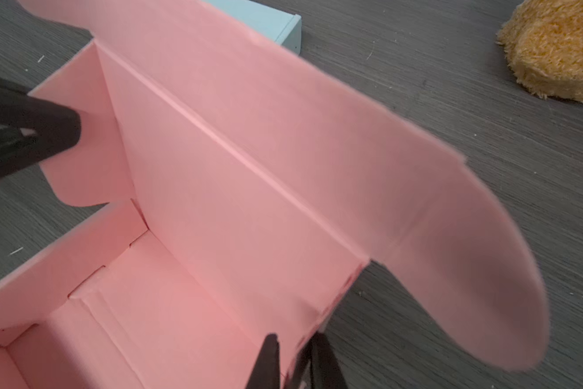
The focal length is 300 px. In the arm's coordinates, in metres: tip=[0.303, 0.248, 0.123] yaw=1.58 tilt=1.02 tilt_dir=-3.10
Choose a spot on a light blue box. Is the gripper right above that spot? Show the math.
Light blue box: pixel (278, 25)
Spot straight below the gripper: (292, 347)
Gap right in the picture ≈ -0.016 m
Gap up in the picture ≈ 0.252 m
Picture right, in the arm's axes = (cos(yaw), sin(yaw)) = (cos(1.58), sin(1.58)) = (-0.009, 1.000)
Picture up, in the arm's axes = (-sin(yaw), cos(yaw)) = (-1.000, -0.009)
Move = gap right · picture right + gap up · picture up = -0.016 · (-0.009, 1.000) + 0.252 · (-1.000, -0.009) = (-0.252, -0.018) m
Target = tip + move = (0.303, 0.248) + (-0.252, -0.018) = (0.051, 0.230) m
Distance to move = √((-0.252)² + (-0.018)²) = 0.253 m
Lined up (within 0.02 m)? 0.253 ≥ 0.02, so no
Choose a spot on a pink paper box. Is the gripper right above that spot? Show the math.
Pink paper box: pixel (263, 182)
Spot straight below the gripper: (292, 347)
Gap right in the picture ≈ -0.009 m
Gap up in the picture ≈ 0.046 m
Picture right, in the arm's axes = (cos(yaw), sin(yaw)) = (cos(1.58), sin(1.58)) = (-0.009, 1.000)
Picture up, in the arm's axes = (-sin(yaw), cos(yaw)) = (-1.000, -0.009)
Move = gap right · picture right + gap up · picture up = -0.009 · (-0.009, 1.000) + 0.046 · (-1.000, -0.009) = (-0.046, -0.009) m
Target = tip + move = (0.303, 0.248) + (-0.046, -0.009) = (0.257, 0.239) m
Distance to move = √((-0.046)² + (-0.009)²) = 0.047 m
Lined up (within 0.02 m)? 0.047 ≥ 0.02, so no
